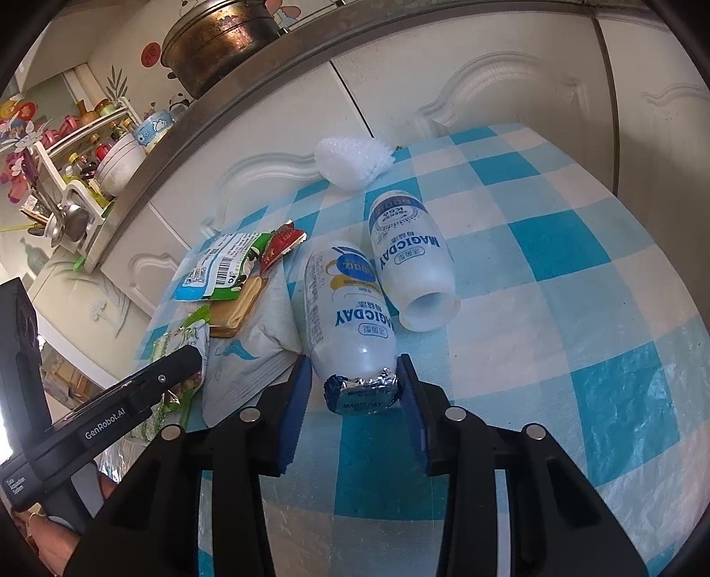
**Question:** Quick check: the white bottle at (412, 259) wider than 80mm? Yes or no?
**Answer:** No.

